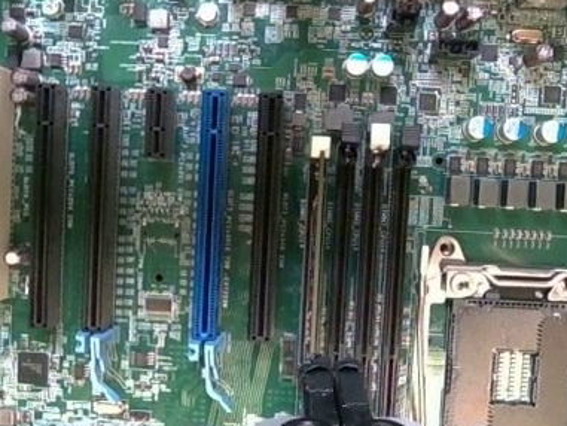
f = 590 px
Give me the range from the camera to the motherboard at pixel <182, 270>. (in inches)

8.7 inches

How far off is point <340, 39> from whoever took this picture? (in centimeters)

21.7 centimeters

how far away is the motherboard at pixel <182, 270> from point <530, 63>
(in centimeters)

14.9 centimeters

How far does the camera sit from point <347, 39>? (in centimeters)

21.7 centimeters

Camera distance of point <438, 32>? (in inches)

8.5 inches

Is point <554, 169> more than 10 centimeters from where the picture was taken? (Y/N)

Y

